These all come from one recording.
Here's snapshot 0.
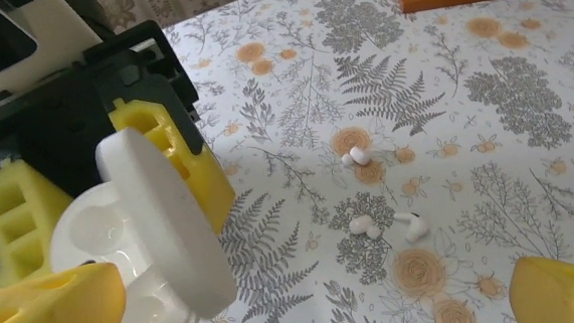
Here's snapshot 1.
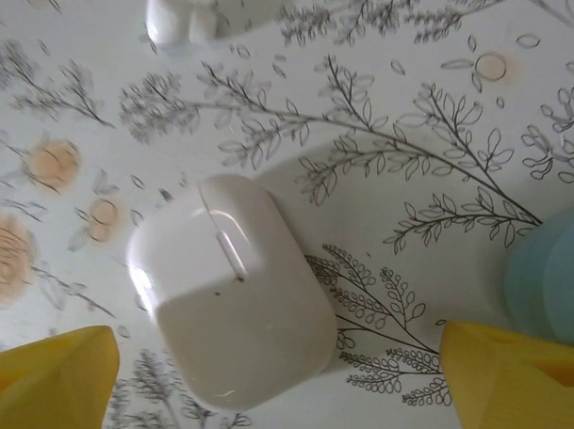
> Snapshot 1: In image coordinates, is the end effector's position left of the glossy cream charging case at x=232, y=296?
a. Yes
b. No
b. No
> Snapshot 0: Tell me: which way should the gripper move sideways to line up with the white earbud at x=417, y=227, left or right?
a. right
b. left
a. right
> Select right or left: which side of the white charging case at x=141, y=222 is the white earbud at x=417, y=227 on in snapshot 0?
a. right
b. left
a. right
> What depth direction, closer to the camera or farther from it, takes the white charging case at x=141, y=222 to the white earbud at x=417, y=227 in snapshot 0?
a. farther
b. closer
a. farther
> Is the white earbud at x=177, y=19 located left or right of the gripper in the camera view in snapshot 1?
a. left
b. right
a. left
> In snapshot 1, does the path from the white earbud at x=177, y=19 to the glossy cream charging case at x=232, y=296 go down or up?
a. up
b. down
b. down
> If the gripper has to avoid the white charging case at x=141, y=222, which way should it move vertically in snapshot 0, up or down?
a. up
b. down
b. down
